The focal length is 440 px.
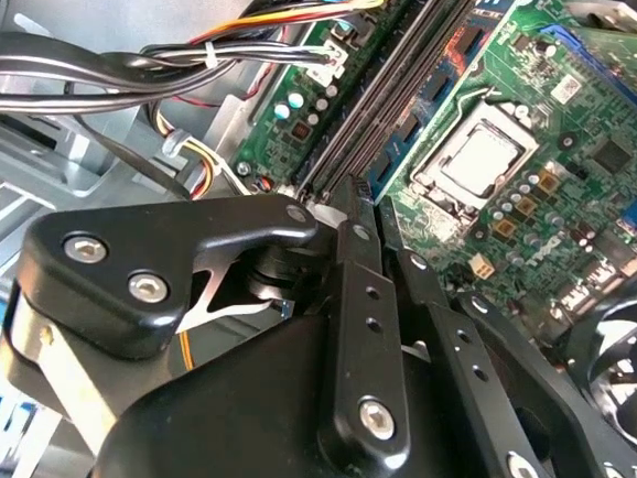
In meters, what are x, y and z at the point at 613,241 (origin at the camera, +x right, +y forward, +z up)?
(0.191, 0.276, -0.002)

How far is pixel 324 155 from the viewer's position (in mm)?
222

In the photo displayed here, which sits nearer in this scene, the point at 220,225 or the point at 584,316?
the point at 220,225

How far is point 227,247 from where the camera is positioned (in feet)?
0.32

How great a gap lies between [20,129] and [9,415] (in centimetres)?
17.4

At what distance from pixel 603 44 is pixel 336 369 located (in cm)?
19.9

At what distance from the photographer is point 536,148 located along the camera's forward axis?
0.806 ft

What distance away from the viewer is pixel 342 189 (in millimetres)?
161

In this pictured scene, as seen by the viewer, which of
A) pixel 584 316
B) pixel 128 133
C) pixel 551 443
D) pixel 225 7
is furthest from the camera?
pixel 584 316

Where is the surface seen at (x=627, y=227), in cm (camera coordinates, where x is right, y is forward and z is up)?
(19.8, 27.2, 0.7)

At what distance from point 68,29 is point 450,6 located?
199mm

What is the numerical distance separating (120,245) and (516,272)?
10.91 inches

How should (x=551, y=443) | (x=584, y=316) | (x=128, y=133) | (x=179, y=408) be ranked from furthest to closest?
(x=584, y=316)
(x=128, y=133)
(x=551, y=443)
(x=179, y=408)

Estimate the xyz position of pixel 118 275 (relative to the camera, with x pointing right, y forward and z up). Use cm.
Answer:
(-3.4, 7.4, -0.6)

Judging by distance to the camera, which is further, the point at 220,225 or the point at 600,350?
the point at 600,350

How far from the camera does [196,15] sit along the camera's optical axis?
0.760 feet

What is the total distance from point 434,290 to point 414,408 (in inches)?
1.75

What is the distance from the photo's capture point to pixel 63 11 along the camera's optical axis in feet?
0.75

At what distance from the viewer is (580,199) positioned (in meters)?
0.27

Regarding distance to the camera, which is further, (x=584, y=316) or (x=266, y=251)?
(x=584, y=316)

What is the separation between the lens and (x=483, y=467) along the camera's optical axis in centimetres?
6.6

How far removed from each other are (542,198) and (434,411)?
0.749ft

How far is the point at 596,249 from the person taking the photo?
11.13 inches
